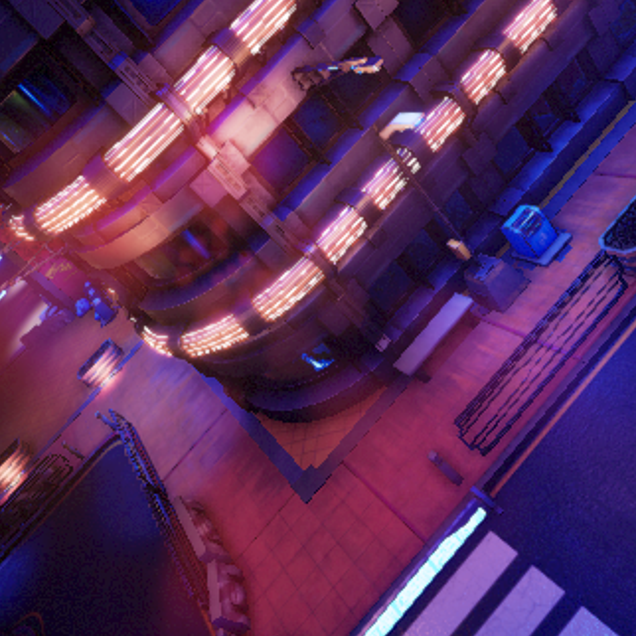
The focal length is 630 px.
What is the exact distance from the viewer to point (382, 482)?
50.7 feet

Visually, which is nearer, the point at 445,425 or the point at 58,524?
the point at 445,425

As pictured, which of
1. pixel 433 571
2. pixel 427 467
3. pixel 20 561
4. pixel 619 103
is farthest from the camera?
pixel 20 561

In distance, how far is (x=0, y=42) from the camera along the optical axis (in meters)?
10.7

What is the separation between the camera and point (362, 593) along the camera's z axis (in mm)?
14007

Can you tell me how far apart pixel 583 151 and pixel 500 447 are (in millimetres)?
9052

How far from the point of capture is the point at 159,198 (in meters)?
13.2

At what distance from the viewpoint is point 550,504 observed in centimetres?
1316

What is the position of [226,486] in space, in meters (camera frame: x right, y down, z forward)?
(-2.81, 4.82, 18.59)

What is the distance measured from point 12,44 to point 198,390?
46.9ft

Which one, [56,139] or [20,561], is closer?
[56,139]

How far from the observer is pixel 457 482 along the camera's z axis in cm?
1423

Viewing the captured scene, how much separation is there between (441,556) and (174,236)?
28.8 ft

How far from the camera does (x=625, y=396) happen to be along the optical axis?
1365 cm

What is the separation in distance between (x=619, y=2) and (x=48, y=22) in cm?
1470

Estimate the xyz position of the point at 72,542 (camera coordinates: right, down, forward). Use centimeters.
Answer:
(-879, 784, 2189)

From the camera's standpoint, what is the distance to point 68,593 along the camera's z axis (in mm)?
20210

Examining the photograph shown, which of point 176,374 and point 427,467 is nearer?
point 427,467

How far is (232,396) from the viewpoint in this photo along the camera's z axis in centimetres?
1964

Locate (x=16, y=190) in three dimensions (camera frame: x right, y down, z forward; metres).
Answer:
(-6.96, -2.94, 13.44)

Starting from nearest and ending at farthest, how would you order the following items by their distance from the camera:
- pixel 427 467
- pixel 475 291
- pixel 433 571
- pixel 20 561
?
pixel 433 571, pixel 427 467, pixel 475 291, pixel 20 561

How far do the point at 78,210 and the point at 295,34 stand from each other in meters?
6.08

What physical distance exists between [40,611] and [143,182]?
15588mm
